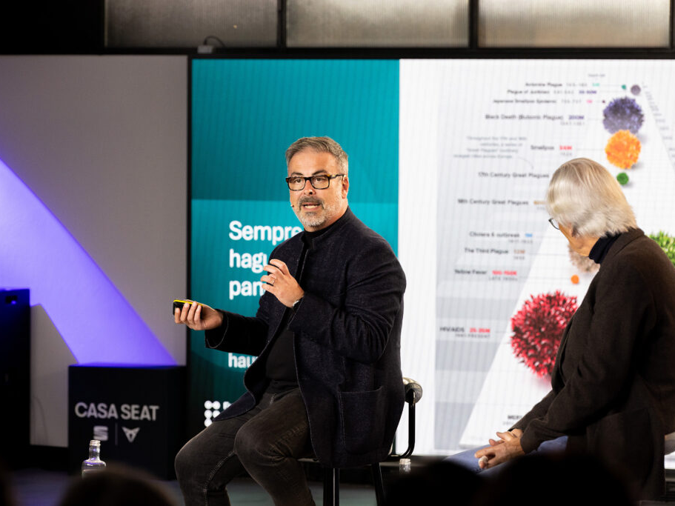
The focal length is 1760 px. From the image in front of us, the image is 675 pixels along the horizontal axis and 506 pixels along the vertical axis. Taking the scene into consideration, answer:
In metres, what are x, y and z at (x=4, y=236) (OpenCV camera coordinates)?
(-1.90, -0.09, 10.04)

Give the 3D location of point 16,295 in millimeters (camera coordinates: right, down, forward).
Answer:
(-1771, 233, 9715)

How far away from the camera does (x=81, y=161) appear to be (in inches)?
391

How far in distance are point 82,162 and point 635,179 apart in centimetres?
325

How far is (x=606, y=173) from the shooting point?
4896 millimetres

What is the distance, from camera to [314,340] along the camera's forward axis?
5.45m

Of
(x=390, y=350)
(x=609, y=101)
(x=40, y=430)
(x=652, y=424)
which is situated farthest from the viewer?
(x=40, y=430)

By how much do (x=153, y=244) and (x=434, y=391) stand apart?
203 cm

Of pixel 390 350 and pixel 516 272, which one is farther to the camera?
pixel 516 272

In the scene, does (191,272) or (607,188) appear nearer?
(607,188)

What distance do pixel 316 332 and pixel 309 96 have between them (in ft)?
12.2

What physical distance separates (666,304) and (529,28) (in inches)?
186

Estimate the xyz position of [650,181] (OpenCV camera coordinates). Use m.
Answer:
(1.48, -0.34, 8.35)

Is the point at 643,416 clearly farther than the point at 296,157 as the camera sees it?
No

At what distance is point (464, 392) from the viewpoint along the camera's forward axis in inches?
338

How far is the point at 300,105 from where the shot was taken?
8859 mm

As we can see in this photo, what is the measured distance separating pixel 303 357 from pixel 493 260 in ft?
10.4

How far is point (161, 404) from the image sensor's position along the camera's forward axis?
29.9ft

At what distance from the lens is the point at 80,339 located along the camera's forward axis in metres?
9.89

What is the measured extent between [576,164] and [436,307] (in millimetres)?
3738

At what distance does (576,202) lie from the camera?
4.84 metres

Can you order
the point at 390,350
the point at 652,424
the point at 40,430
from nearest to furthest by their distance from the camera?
the point at 652,424 → the point at 390,350 → the point at 40,430

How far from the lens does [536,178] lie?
853 cm
